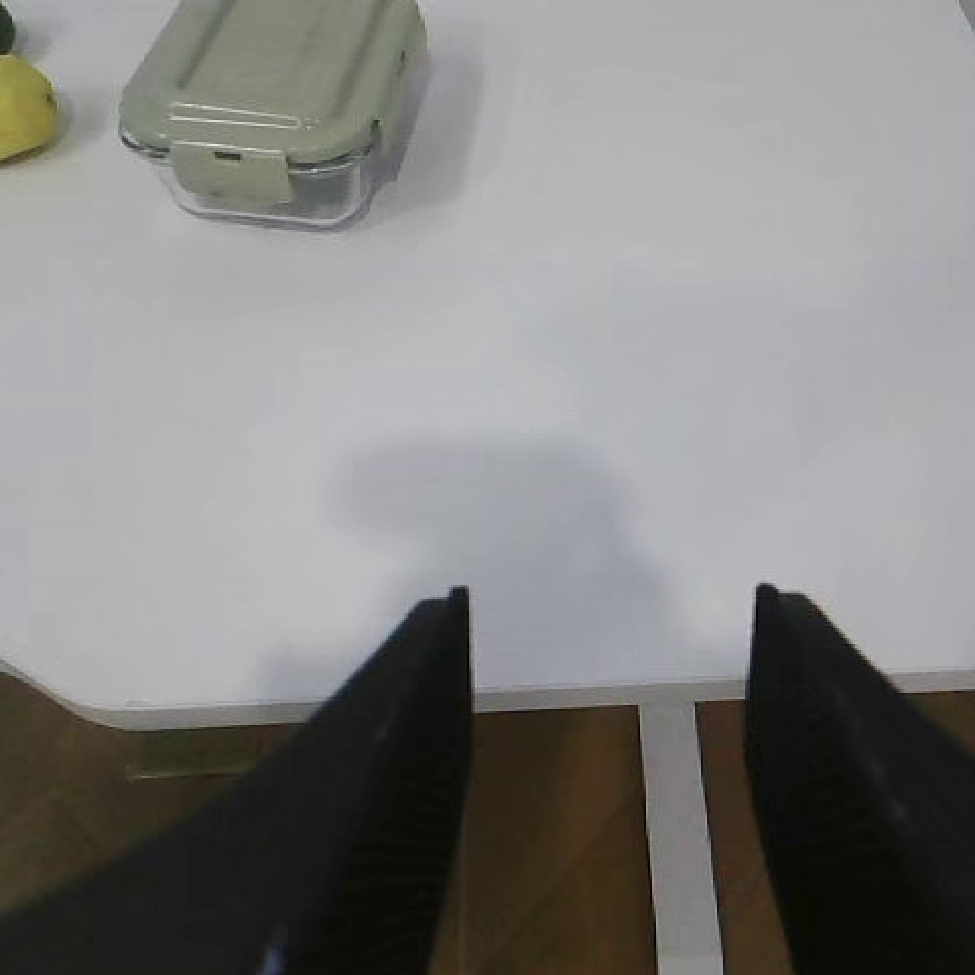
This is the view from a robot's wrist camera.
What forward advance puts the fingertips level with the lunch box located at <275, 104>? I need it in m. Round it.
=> 0.32
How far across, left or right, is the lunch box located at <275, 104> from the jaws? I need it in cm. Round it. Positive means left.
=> 12
